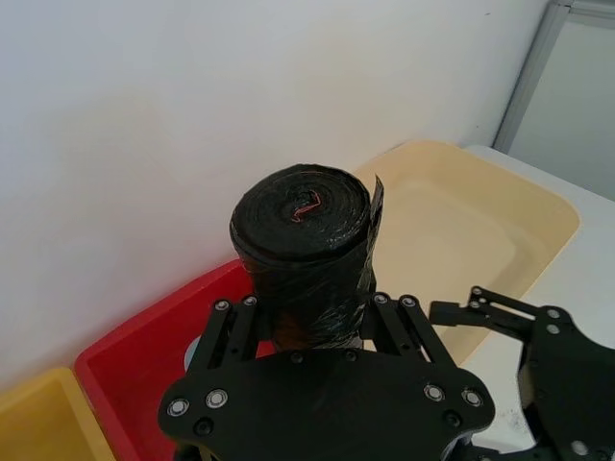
- Which of the surface at (x=209, y=301) and the surface at (x=329, y=376) is the camera farther from?
- the surface at (x=209, y=301)
- What distance separates the surface at (x=14, y=424) from the camera? No need to be exact.
- about 303mm
- what depth is the garbage bag at (x=306, y=240) at
No need to be exact.
- about 110mm
- Distance of the surface at (x=130, y=76) relative to the garbage bag at (x=306, y=240)? No need to be exact.
- about 222mm
- Please tell me the depth of the surface at (x=130, y=76) as seen from the camera. No need to be exact.
- about 259mm
- What distance is the surface at (x=308, y=140) from the camera at? No need to be exact.
- about 417mm
